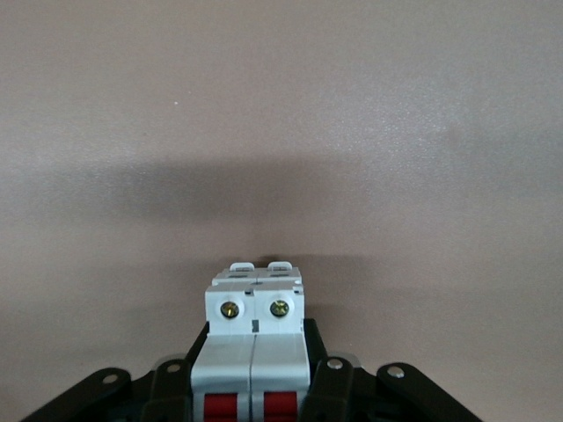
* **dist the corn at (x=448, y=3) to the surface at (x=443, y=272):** No corn in this image.
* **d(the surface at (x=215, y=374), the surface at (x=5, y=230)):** 16.0 centimeters.
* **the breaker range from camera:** 11.8 centimeters.
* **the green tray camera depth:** Not in view.
